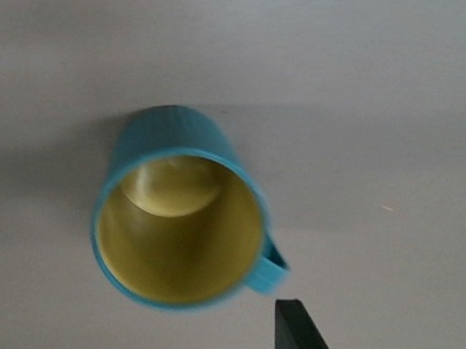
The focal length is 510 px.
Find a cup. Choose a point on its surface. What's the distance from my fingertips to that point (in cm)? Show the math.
Where the fingertips would meet: at (125, 310), depth ≈ 16.4 cm
Cup: at (179, 221), depth ≈ 33.3 cm
Ahead = object depth - fingertip depth = 33.3 - 16.4 = 16.9 cm
Right of the fingertips ≈ 2.5 cm
Down from the fingertips ≈ 0.4 cm
Total distance = √(ahead² + right² + down²) = √(16.9² + 2.5² + 0.4²) = 17.1 cm
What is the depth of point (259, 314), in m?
0.359
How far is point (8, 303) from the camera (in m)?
0.355
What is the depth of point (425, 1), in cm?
30.3
